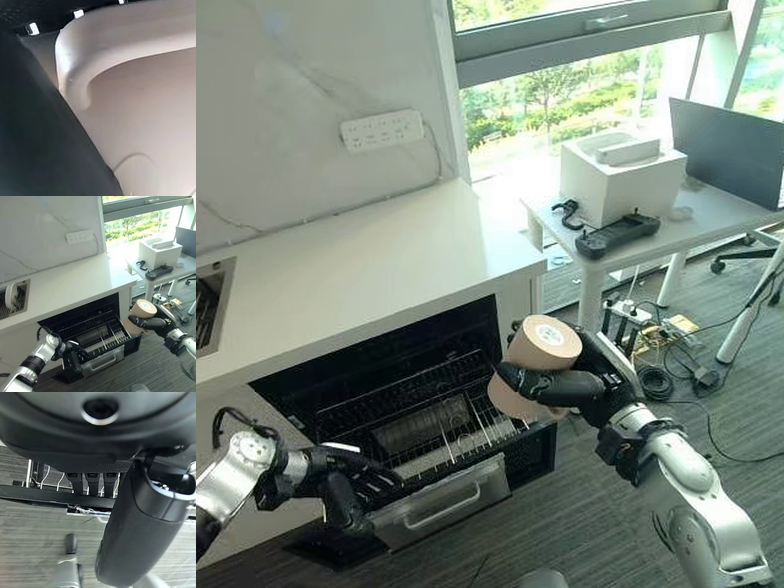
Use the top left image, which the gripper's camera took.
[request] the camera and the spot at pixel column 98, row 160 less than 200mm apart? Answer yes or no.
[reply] yes
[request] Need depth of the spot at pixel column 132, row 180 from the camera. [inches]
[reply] Estimated at 3.7in.
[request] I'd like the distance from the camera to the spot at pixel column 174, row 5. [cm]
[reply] 6.6cm or so.
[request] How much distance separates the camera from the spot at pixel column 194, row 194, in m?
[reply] The spot at pixel column 194, row 194 sits about 0.103m away.
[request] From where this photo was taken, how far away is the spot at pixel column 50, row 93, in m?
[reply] Approximately 0.071m.
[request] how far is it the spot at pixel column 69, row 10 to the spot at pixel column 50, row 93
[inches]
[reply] Roughly 1.0in in a straight line.
